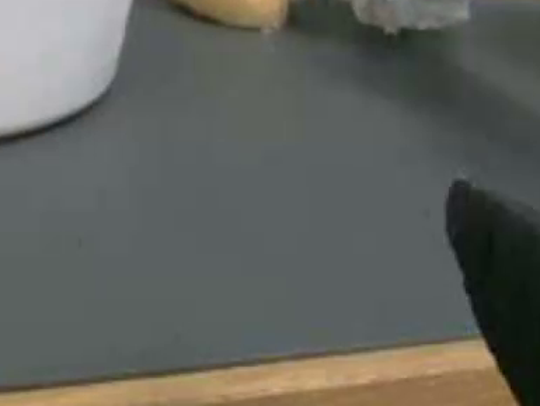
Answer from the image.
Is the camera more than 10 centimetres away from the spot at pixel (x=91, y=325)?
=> yes
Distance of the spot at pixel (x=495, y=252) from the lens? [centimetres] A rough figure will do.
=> 12
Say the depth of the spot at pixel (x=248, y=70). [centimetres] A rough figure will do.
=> 40
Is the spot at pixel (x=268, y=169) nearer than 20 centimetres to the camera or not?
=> no
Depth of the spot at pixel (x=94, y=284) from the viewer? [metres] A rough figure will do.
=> 0.21
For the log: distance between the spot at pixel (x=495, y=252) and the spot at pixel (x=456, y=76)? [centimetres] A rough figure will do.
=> 36
